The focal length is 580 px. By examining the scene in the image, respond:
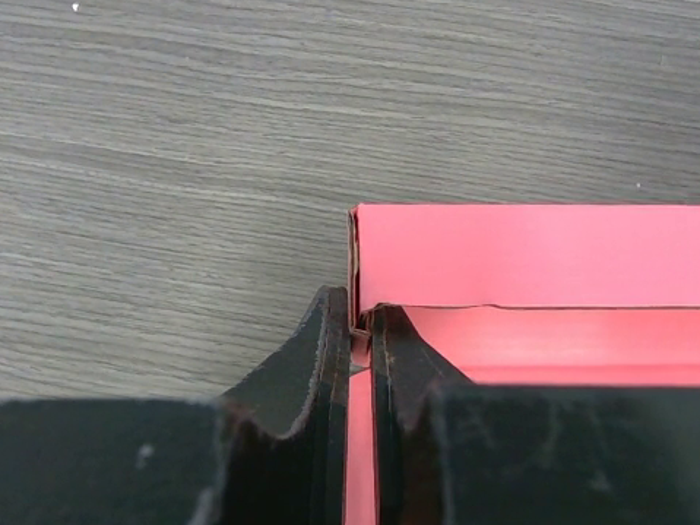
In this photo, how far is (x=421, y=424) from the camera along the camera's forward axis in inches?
1.63

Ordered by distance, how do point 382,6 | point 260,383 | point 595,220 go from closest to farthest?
point 260,383 < point 595,220 < point 382,6

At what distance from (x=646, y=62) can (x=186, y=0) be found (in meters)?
0.175

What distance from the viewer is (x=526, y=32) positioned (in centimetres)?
21.0

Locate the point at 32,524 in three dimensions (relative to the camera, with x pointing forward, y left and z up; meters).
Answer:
(0.031, 0.017, -0.014)

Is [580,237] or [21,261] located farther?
[21,261]

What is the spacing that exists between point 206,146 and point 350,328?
110mm

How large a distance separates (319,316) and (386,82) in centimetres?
11.3

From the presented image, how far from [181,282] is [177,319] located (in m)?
0.012

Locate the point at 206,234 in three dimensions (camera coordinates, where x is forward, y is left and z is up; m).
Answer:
(0.196, 0.048, 0.010)

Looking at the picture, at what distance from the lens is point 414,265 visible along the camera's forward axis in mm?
109

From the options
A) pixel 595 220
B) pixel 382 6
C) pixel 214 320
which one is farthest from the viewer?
pixel 382 6

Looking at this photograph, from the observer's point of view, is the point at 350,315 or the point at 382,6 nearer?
the point at 350,315

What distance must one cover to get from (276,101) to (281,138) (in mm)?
14

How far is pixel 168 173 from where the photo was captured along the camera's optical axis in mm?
201

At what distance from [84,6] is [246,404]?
19.8cm

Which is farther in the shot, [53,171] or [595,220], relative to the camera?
[53,171]

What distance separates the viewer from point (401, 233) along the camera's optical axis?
0.366ft

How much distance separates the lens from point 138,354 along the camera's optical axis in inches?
7.42

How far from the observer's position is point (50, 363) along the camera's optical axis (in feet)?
0.618

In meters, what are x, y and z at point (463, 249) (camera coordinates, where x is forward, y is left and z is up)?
(0.110, -0.022, 0.003)

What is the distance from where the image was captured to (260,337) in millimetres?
189

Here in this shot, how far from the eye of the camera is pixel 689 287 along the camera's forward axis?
0.106m
